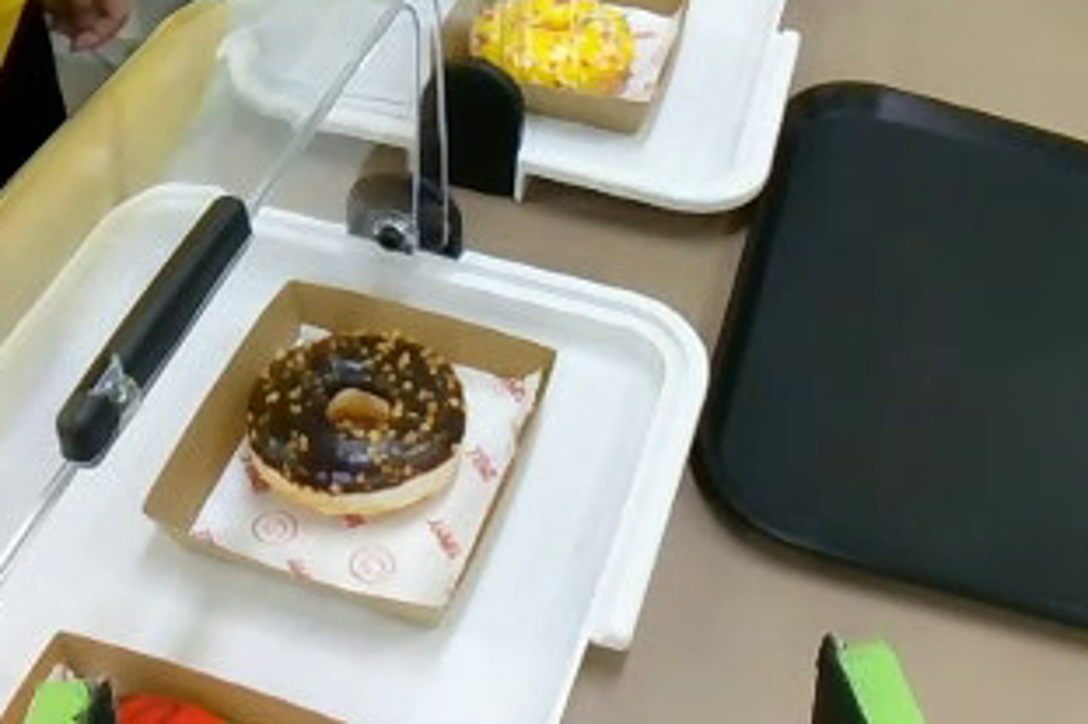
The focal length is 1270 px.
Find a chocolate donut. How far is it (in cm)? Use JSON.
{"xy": [351, 414], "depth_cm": 52.9}
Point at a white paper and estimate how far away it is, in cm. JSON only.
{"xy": [407, 561], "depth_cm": 50.4}
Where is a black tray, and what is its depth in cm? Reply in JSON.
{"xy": [967, 403], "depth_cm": 55.9}
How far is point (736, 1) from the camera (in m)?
0.79
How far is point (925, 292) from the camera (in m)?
0.61
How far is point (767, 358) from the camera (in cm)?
58.1
